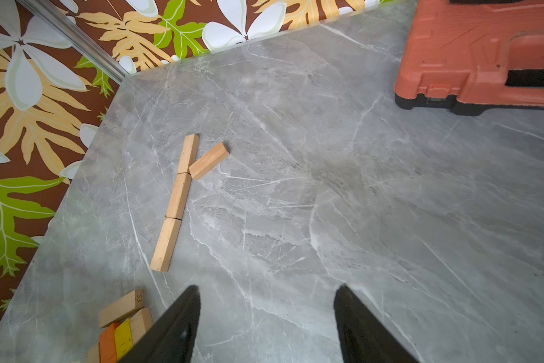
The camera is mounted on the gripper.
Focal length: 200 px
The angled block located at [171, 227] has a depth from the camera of 33 centimetres.
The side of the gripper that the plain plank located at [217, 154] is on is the left.
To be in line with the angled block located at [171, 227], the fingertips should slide 15 centimetres left.
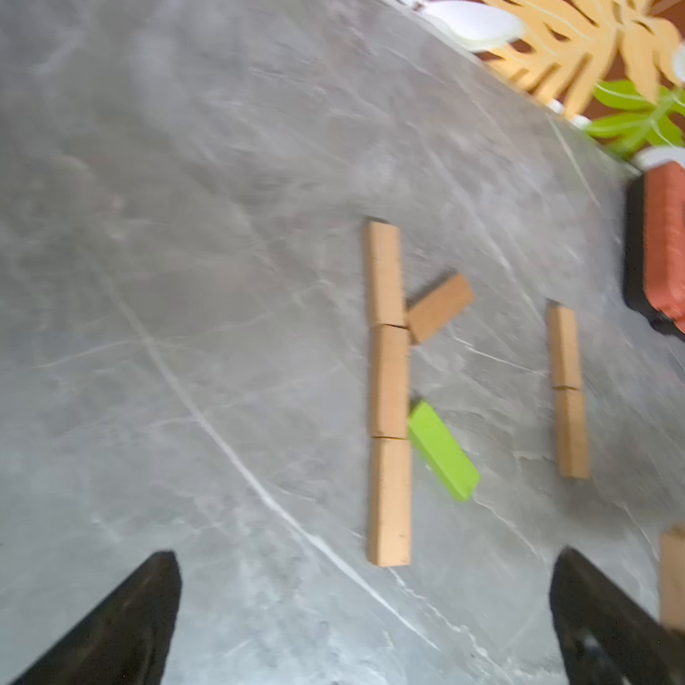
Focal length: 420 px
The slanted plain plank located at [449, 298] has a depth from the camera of 34 centimetres.
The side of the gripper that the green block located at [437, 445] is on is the right.
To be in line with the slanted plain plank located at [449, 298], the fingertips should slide 7 centimetres right.
